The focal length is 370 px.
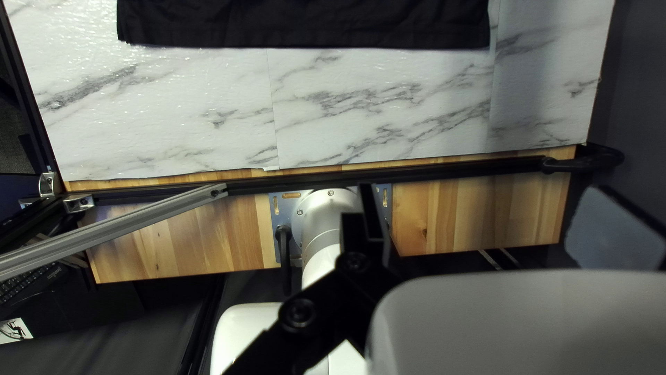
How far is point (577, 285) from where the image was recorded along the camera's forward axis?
7.7cm

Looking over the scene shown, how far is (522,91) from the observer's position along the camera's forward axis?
20.36 inches

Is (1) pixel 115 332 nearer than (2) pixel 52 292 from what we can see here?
No

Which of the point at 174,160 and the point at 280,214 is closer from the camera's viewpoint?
the point at 174,160

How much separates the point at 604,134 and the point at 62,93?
782 millimetres

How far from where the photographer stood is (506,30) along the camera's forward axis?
1.594ft

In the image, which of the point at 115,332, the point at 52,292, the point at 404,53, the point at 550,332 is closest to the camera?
the point at 550,332

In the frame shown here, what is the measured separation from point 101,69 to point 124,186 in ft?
0.53

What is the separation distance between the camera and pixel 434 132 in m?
0.53

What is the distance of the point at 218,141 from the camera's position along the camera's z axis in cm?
51.4

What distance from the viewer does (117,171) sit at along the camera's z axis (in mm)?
519

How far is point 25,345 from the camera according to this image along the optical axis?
0.90m

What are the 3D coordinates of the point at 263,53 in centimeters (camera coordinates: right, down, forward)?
(-7.7, -17.8, 47.7)

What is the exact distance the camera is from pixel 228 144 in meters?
0.52

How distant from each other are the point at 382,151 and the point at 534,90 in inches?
9.01

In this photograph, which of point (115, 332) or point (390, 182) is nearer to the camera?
point (390, 182)

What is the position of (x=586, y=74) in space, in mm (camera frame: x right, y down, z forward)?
(371, -162, 513)

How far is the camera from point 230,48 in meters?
0.47

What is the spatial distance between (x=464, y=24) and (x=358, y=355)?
0.42 meters

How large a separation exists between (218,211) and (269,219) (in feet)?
0.26

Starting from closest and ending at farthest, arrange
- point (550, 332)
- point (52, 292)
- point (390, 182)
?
point (550, 332)
point (390, 182)
point (52, 292)

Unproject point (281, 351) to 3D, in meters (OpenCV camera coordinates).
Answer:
(-0.010, 0.039, 0.089)

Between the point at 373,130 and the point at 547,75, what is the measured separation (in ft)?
0.83
